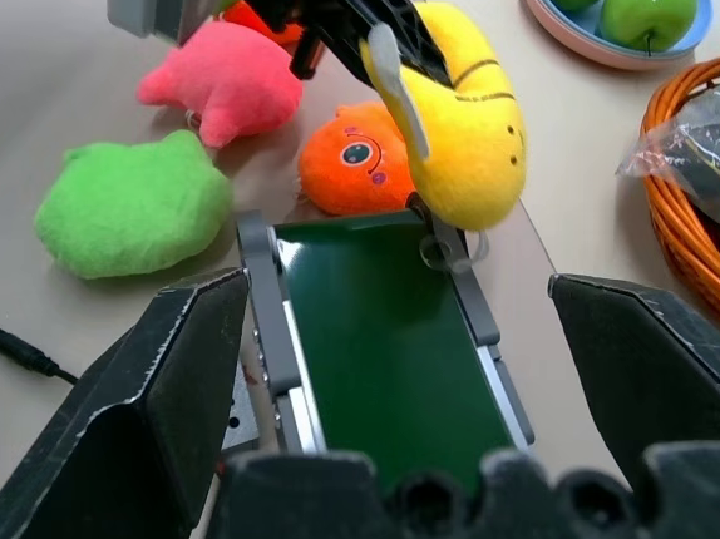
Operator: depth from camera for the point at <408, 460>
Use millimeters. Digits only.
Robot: 200
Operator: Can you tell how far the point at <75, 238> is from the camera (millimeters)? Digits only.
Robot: 242
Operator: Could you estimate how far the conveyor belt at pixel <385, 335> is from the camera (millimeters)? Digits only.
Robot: 225
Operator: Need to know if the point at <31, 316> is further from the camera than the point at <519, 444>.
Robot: yes
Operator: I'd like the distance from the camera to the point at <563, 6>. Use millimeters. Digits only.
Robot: 456
